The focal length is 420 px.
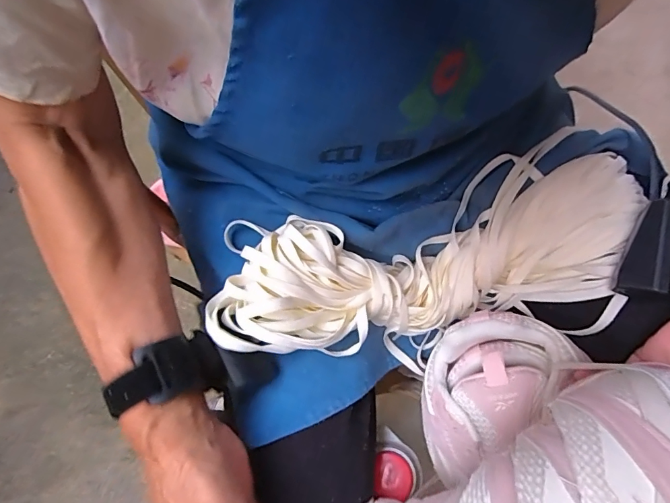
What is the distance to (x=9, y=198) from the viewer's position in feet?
3.015

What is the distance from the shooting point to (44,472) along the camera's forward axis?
2.412 ft

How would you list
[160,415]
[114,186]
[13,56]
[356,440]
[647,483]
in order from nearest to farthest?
[647,483]
[13,56]
[160,415]
[114,186]
[356,440]

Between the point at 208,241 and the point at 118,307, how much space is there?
0.119 m

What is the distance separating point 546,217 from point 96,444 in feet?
2.561

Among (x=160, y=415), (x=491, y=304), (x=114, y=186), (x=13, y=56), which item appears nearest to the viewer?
(x=13, y=56)

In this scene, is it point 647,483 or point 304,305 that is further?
point 304,305

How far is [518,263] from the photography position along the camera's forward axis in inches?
13.54

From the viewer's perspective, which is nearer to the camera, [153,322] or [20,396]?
[153,322]

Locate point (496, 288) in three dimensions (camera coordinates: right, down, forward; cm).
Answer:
(14.1, 3.2, 36.2)

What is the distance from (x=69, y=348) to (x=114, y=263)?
636 millimetres

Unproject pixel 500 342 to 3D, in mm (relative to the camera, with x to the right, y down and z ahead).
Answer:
(138, 75, 346)

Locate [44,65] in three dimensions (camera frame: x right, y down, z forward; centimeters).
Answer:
(-14.0, -9.0, 21.1)

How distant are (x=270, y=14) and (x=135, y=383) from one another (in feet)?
0.662

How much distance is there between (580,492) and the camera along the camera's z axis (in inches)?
7.16

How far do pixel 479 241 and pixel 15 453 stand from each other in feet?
2.824

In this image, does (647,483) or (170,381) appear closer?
(647,483)

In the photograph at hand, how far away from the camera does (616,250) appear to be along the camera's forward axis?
315 mm

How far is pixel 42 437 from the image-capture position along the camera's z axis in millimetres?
754

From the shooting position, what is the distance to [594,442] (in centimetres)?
19.2

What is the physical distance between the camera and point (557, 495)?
187 mm

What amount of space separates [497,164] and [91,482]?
31.22 inches

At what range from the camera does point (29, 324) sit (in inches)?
31.77
